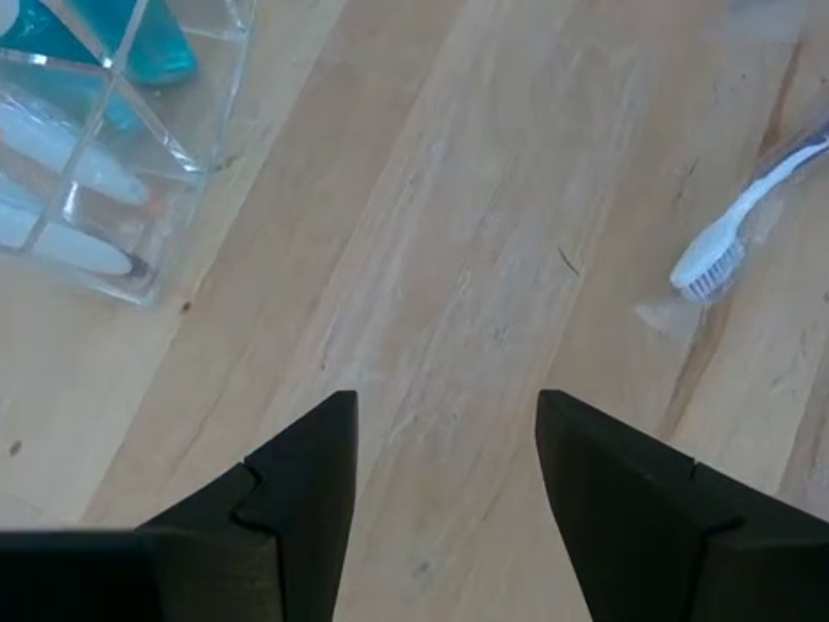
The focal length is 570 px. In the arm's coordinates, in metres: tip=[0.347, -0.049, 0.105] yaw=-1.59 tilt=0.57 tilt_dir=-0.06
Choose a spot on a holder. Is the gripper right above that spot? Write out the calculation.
Holder: pixel (36, 135)
Spot straight below the gripper: (413, 423)
Gap right in the picture ≈ -0.125 m
Gap up in the picture ≈ 0.091 m
Picture right, in the arm's axes = (cos(yaw), sin(yaw)) = (cos(-1.59), sin(-1.59)) = (-0.019, -1.000)
Picture up, in the arm's axes = (-sin(yaw), cos(yaw)) = (1.000, -0.019)
Move = gap right × picture right + gap up × picture up = -0.125 × (-0.019, -1.000) + 0.091 × (1.000, -0.019) = (0.093, 0.123) m
Goal = tip + move = (0.347, -0.049) + (0.093, 0.123) = (0.440, 0.074) m
Length of the move = √(0.093² + 0.123²) = 0.154 m
Lined up (within 0.02 m)? 0.154 ≥ 0.02, so no
